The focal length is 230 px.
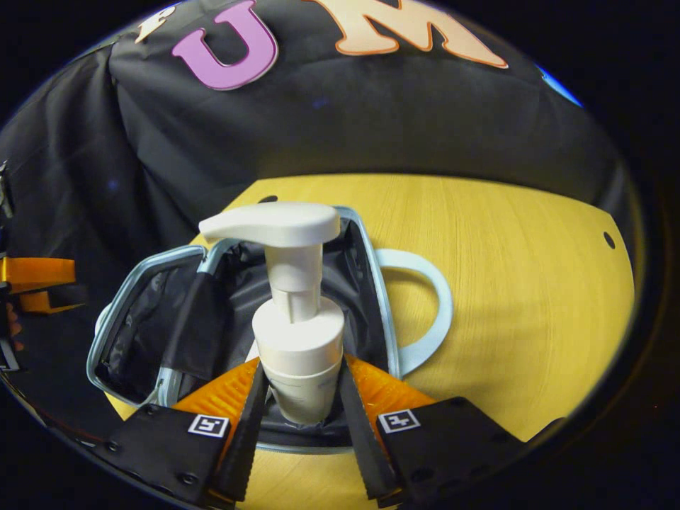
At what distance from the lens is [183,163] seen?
550 millimetres

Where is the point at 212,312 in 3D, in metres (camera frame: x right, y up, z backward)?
(-0.157, -0.081, -0.243)

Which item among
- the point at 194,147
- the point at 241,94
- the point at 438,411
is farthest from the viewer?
the point at 194,147

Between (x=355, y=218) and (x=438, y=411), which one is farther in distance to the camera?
(x=355, y=218)

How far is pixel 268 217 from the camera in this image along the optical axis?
7.5 centimetres

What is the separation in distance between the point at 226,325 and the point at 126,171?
79.5 centimetres

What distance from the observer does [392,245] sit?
0.361 m

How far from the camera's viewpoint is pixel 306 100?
365mm

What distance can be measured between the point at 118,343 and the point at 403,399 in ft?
1.275

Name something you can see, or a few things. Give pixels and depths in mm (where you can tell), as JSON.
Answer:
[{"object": "white pump bottle", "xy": [297, 333], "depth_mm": 95}, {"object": "open suitcase", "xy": [131, 333], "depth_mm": 217}, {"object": "bare wood table", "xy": [520, 283]}]

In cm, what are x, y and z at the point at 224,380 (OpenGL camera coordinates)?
(-6.2, -8.1, -9.7)

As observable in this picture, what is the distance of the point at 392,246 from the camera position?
35.9 cm

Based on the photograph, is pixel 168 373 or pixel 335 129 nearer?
pixel 168 373

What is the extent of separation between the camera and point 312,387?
106 mm

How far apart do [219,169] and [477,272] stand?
27.52 inches

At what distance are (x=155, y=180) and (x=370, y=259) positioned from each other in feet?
2.902

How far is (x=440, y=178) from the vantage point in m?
0.468

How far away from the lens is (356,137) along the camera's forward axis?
1.406 feet
